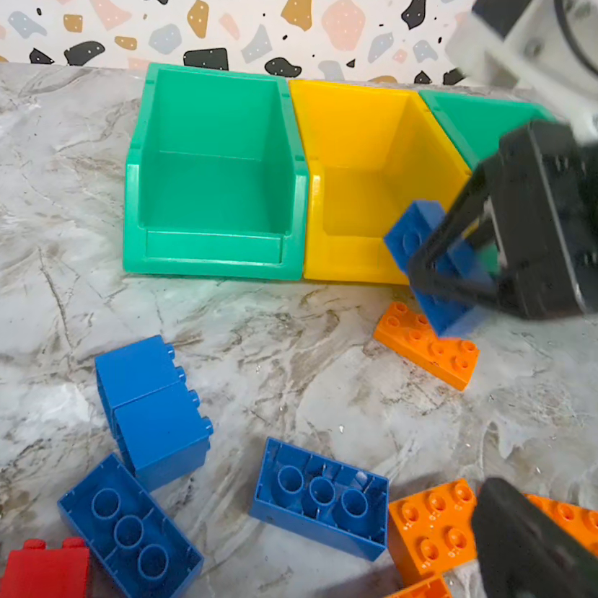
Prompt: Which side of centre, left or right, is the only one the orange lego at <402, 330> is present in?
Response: right

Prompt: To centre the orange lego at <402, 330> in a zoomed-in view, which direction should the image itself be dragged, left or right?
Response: left

